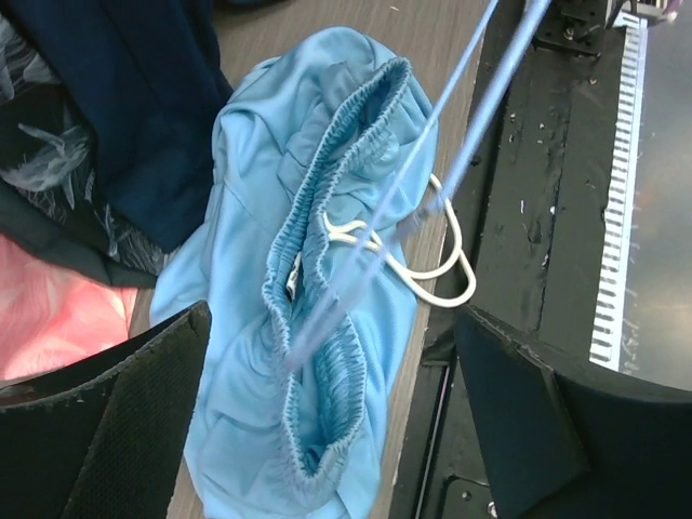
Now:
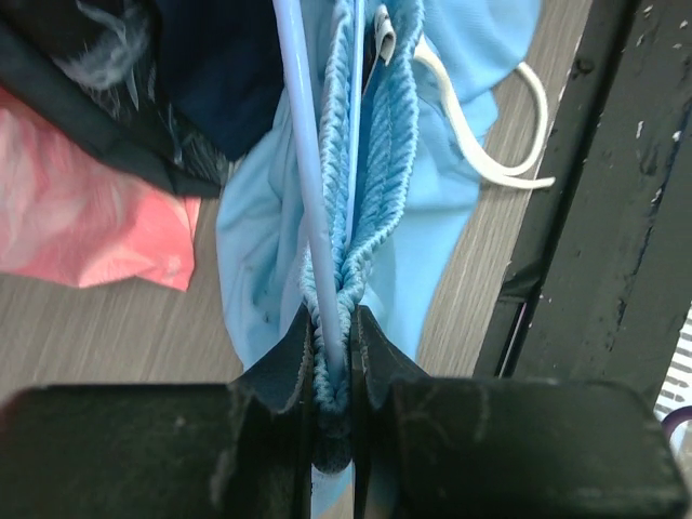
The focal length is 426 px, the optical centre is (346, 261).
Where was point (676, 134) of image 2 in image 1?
[552, 209]
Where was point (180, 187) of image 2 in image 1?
[116, 279]
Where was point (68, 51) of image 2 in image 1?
[7, 162]
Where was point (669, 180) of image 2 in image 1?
[552, 246]
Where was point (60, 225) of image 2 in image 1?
out of view
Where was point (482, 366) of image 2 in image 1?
[414, 426]
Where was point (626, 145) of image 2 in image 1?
[514, 219]
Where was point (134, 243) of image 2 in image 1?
[67, 334]
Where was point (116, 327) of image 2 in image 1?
hidden
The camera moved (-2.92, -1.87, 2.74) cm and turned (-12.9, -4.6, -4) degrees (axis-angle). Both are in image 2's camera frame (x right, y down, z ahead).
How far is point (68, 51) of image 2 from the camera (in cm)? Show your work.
Match in image 1: (7, 162)
Lens distortion: small
Corrected for the turn = (7, 162) rotated by (12.9, 4.6, 4) degrees = (45, 39)
Shift in x = 45 - 68 = -23 px
Pixels from centre = 45 - 346 = -301 px
Depth = (focal length * move right - pixels from centre * move ahead) / shift = (426 * (-2.92) - (-301) * 2.74) / (-23) = (-1243.92 - (-824.74)) / (-23) = -419.18 / (-23) = 18.2 cm
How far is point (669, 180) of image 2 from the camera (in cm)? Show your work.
Match in image 1: (552, 246)
Lens distortion: small
Corrected for the turn = (552, 246) rotated by (12.9, 4.6, 4) degrees = (607, 162)
Shift in x = 607 - 669 = -62 px
Pixels from centre = 607 - 346 = 261 px
Depth = (focal length * move right - pixels from centre * move ahead) / shift = (426 * (-2.92) - 261 * 2.74) / (-62) = (-1243.92 - 715.14) / (-62) = -1959.06 / (-62) = 31.6 cm
